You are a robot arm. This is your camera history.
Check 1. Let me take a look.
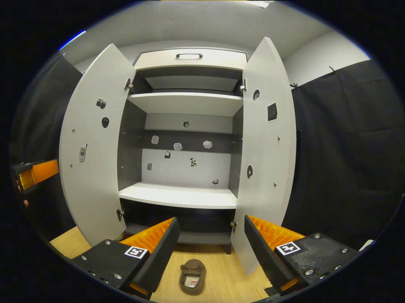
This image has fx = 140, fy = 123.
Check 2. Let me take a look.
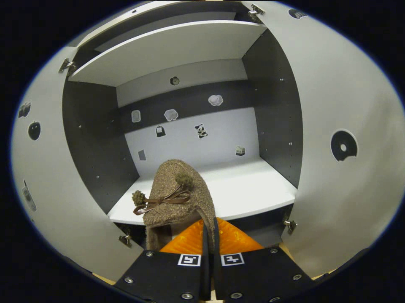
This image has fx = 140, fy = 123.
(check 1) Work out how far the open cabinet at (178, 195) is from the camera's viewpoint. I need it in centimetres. Somewhere near 53.5 cm.
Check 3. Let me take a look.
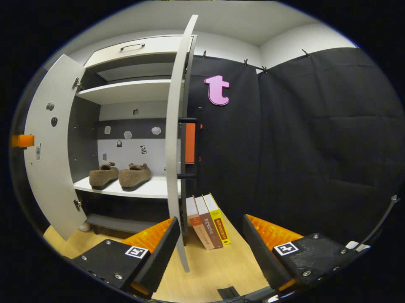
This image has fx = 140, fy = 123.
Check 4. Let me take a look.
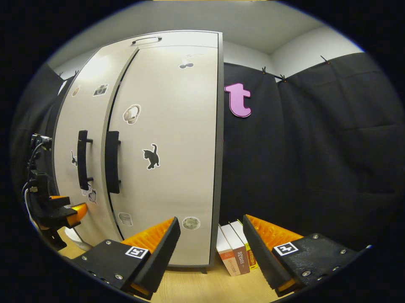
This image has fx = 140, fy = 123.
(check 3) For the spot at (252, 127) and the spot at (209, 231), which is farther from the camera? The spot at (252, 127) is farther.
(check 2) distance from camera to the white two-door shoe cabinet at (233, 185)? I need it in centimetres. About 34.7 cm from the camera.
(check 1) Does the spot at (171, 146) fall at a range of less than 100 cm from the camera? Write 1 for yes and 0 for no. 1
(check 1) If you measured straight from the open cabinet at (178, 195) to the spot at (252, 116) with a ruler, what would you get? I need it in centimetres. They're about 45.2 cm apart.
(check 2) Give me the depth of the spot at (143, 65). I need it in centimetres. Somewhere near 32.4 cm.
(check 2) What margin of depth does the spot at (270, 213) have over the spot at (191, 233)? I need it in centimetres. Roughly 26.6 cm.
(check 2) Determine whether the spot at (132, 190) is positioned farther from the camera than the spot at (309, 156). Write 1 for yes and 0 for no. 1
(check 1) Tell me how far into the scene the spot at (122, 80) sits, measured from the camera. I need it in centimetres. Depth: 38.8 cm.
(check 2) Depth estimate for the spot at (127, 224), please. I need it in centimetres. Its depth is about 32.5 cm.
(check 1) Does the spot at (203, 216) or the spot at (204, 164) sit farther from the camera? the spot at (204, 164)
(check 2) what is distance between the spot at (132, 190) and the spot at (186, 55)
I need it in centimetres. It's about 54.9 cm.
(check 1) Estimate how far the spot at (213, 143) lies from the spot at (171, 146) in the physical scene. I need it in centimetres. Around 23.4 cm, point to point.
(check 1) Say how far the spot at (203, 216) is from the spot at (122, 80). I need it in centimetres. Best guess: 80.8 cm.
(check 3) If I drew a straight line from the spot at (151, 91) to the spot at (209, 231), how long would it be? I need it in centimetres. Around 76.4 cm, point to point.
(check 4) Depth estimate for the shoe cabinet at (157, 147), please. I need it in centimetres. That's 26.2 cm.
